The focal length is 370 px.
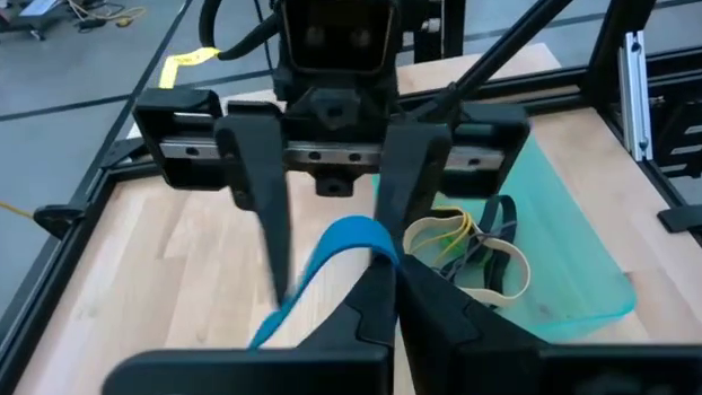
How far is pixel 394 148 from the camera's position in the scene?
6.13 inches

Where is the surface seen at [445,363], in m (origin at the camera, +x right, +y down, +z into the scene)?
(0.016, 0.029, 0.062)

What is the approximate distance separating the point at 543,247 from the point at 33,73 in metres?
3.878

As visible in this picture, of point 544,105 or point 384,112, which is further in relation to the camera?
point 544,105

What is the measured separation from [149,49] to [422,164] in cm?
336.4

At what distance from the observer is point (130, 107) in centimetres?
235.3

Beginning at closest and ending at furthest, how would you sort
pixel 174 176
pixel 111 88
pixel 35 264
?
pixel 174 176 < pixel 35 264 < pixel 111 88

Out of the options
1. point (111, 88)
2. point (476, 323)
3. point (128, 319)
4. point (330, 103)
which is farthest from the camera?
point (111, 88)

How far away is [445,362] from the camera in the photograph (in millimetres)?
62

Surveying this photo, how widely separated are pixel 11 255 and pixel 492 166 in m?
2.287

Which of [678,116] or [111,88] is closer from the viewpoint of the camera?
[678,116]

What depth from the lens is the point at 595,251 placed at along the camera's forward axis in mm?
362

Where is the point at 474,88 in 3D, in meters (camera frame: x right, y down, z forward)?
(0.160, -0.140, 0.469)

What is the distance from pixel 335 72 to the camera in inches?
6.87

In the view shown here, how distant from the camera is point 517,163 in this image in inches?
17.52

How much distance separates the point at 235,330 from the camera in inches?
15.08

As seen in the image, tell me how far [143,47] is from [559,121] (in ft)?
10.748

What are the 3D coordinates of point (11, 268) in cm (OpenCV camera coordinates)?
(-154.5, 32.2, 167.4)

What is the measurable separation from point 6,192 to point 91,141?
49.1 cm

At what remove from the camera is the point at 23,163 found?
85.37 inches

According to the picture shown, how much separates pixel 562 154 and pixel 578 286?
0.184 meters

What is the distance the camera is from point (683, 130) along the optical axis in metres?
0.520

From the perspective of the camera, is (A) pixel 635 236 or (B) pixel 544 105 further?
(B) pixel 544 105
